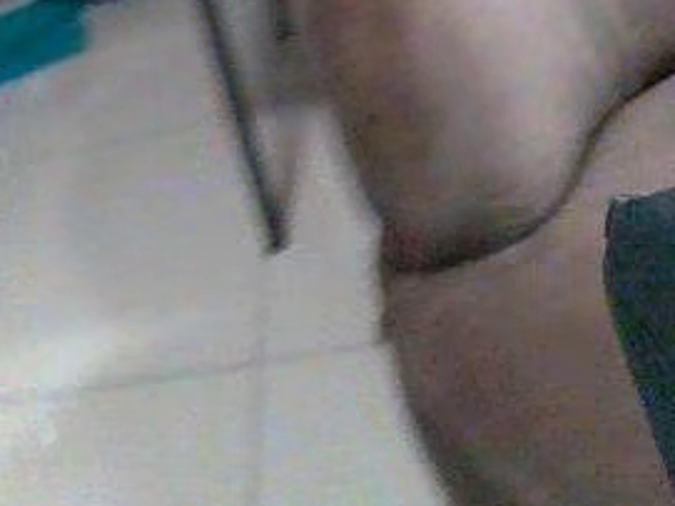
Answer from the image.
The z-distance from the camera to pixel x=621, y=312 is 11.0 centimetres.
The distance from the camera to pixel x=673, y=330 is 9.7 centimetres.
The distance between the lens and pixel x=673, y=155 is 72.6 centimetres.
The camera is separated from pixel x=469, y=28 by 62.4 centimetres.
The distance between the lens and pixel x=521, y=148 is 66.3 centimetres.
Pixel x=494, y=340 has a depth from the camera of 65.1 centimetres.
